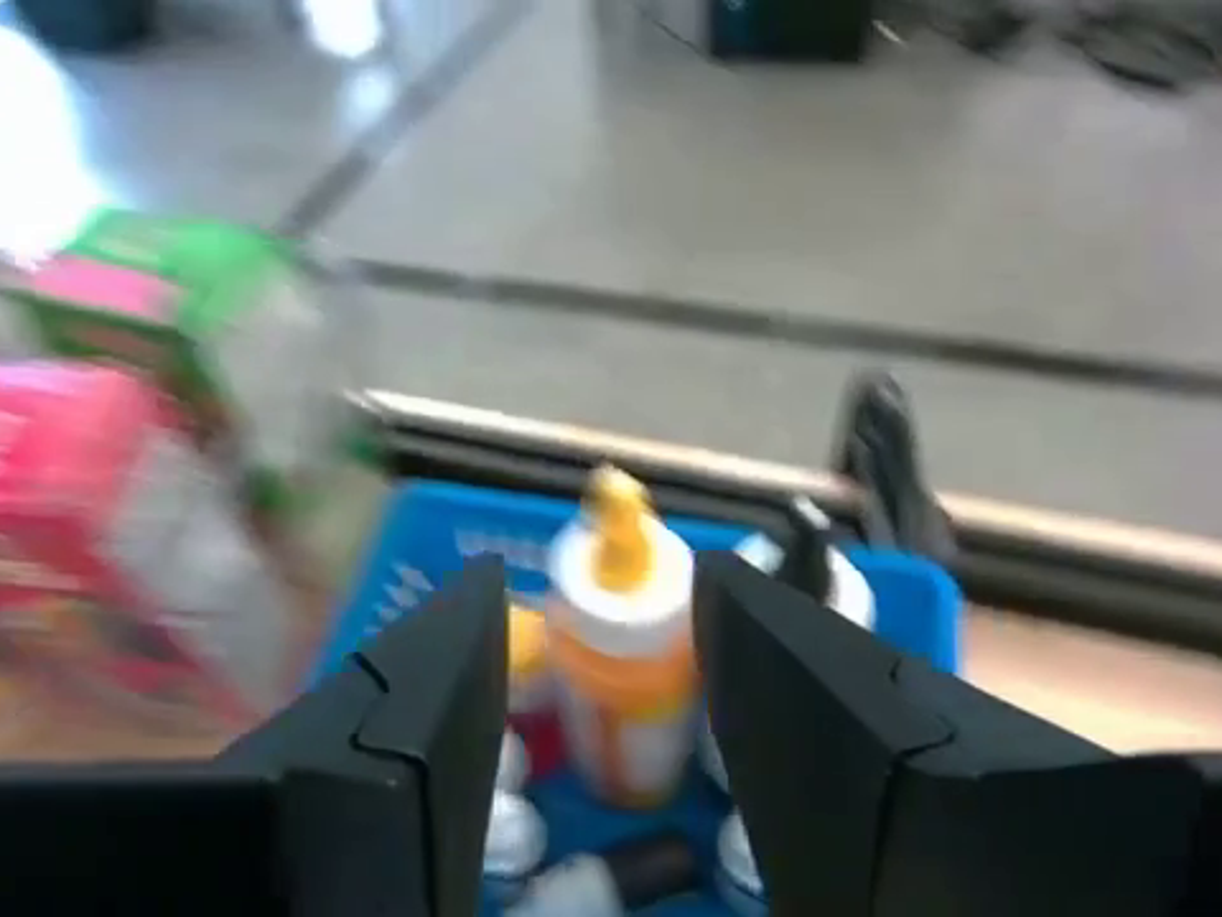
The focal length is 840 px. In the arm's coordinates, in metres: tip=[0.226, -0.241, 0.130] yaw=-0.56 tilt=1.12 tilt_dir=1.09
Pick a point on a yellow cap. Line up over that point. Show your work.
Yellow cap: at (619, 551)
Going straight down, the gripper lands at: (667, 894)
Gap right in the image ≈ -0.001 m
Gap up in the image ≈ 0.038 m
Image right, in the arm's axes = (cos(yaw), sin(yaw)) = (cos(-0.56), sin(-0.56)) = (0.847, -0.531)
Image up, in the arm's axes = (-sin(yaw), cos(yaw)) = (0.531, 0.847)
Move = gap right · image right + gap up · image up = -0.001 · (0.847, -0.531) + 0.038 · (0.531, 0.847) = (0.019, 0.033) m
Target = tip + move = (0.226, -0.241) + (0.019, 0.033) = (0.245, -0.208) m
Distance to move = √(0.019² + 0.033²) = 0.038 m
Lined up to begin with (within 0.02 m)? 0.038 ≥ 0.02, so no
